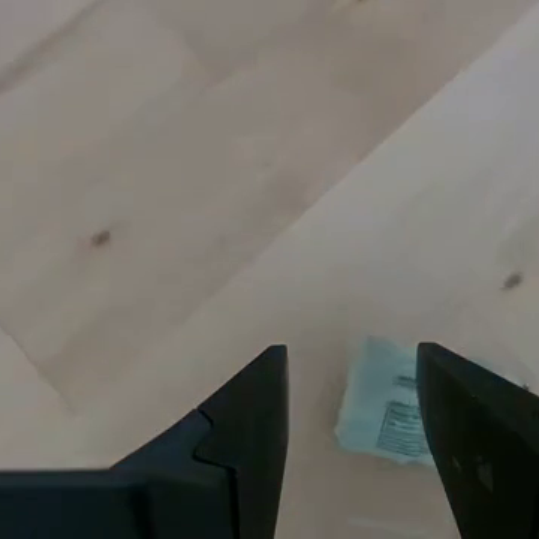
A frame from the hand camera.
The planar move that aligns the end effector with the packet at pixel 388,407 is 12 mm right and 20 mm down.
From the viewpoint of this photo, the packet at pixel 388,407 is 126 mm away.
